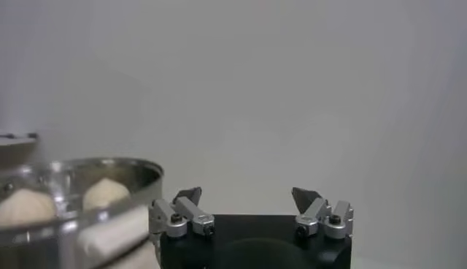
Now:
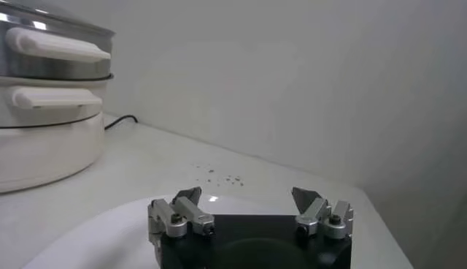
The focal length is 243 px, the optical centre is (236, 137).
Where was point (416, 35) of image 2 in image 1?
out of view
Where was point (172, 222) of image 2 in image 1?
on the gripper
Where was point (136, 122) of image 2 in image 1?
hidden
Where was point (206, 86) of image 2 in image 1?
[261, 186]
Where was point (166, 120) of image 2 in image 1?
hidden
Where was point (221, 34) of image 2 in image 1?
[267, 133]
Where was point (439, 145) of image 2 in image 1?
out of view
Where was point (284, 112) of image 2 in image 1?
[355, 204]
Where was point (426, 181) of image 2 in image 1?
out of view
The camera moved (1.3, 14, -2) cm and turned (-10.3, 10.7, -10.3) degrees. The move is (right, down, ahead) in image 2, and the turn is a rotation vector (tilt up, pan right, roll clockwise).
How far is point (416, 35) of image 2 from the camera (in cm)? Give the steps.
Same point in image 1: out of view, so can't triangulate
Estimated depth: about 48.9 cm
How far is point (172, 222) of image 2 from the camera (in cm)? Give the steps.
Same point in image 1: it moves with the camera, so can't triangulate
Estimated depth: about 14.3 cm
